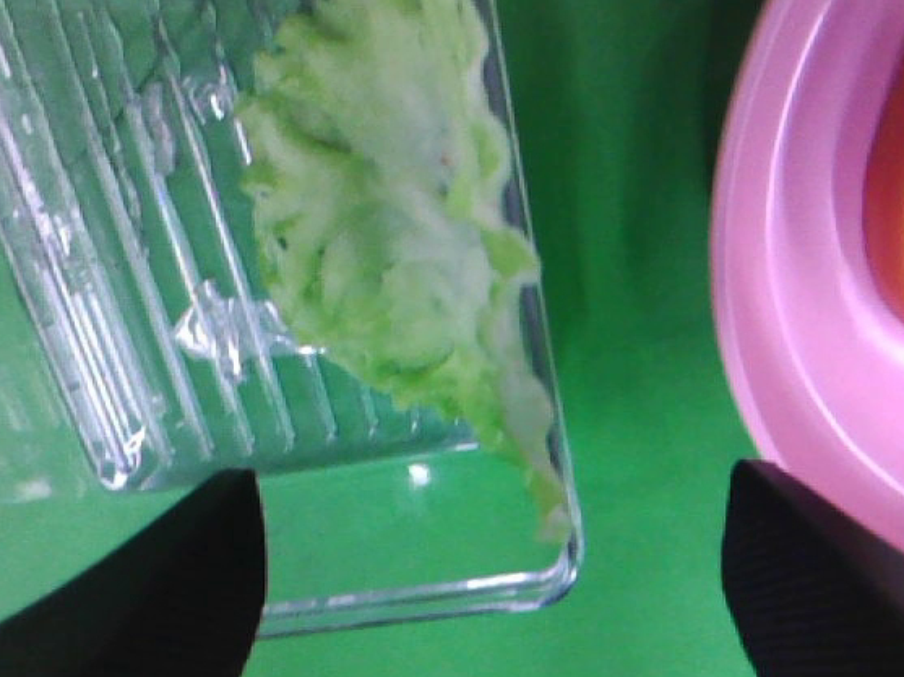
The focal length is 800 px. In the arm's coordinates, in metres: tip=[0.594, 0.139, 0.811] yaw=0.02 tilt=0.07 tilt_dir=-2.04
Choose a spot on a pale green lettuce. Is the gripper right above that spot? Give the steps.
Pale green lettuce: at (398, 270)
Spot straight below the gripper: (496, 312)
Offset right in the image ≈ -0.022 m
Offset up in the image ≈ 0.011 m
Image right, in the arm's axes = (cos(yaw), sin(yaw)) = (cos(0.02), sin(0.02)) = (1.000, 0.020)
Image up, in the arm's axes = (-sin(yaw), cos(yaw)) = (-0.020, 1.000)
Move = offset right × image right + offset up × image up = -0.022 × (1.000, 0.020) + 0.011 × (-0.020, 1.000) = (-0.022, 0.011) m
New position = tip + move = (0.594, 0.139) + (-0.022, 0.011) = (0.572, 0.150) m
Length of the move = √((-0.022)² + 0.011²) = 0.025 m
Lined up (within 0.02 m)? 0.025 ≥ 0.02, so no
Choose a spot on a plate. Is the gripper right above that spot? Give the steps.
Plate: at (891, 424)
Spot straight below the gripper: (496, 312)
Offset right in the image ≈ 0.092 m
Offset up in the image ≈ -0.019 m
Image right, in the arm's axes = (cos(yaw), sin(yaw)) = (cos(0.02), sin(0.02)) = (1.000, 0.020)
Image up, in the arm's axes = (-sin(yaw), cos(yaw)) = (-0.020, 1.000)
Move = offset right × image right + offset up × image up = 0.092 × (1.000, 0.020) + (-0.019) × (-0.020, 1.000) = (0.092, -0.017) m
New position = tip + move = (0.594, 0.139) + (0.092, -0.017) = (0.686, 0.122) m
Length of the move = √(0.092² + (-0.017)²) = 0.094 m
Lined up (within 0.02 m)? 0.094 ≥ 0.02, so no
